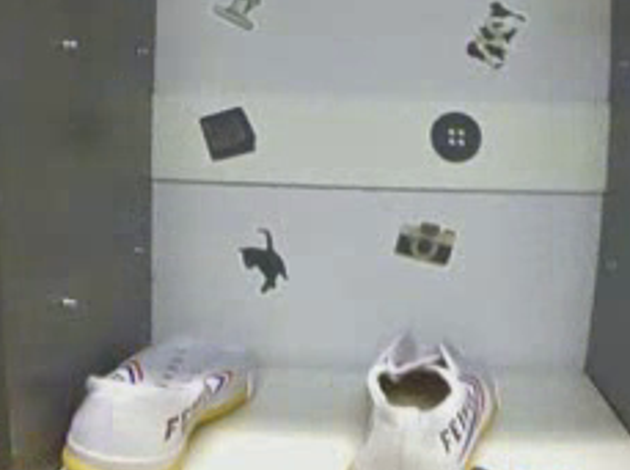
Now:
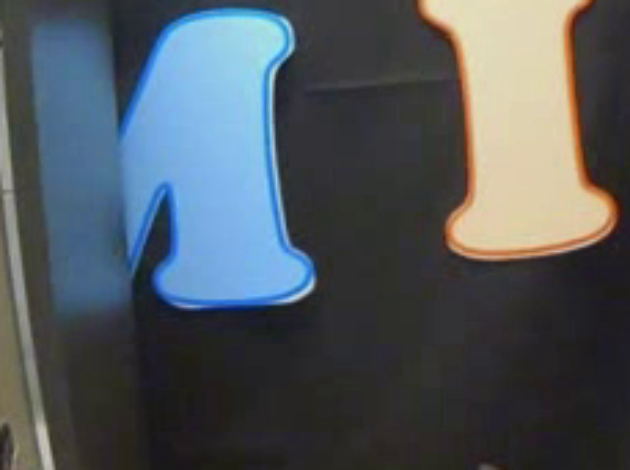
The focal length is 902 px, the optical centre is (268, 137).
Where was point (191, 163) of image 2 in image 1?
out of view
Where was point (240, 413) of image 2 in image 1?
out of view
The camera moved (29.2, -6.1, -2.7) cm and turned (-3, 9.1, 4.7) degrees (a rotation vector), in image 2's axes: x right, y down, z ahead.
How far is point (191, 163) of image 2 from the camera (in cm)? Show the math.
Match in image 1: out of view, so can't triangulate
Estimated depth ≈ 77.9 cm
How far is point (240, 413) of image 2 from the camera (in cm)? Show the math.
Match in image 1: out of view, so can't triangulate
Estimated depth ≈ 79.9 cm
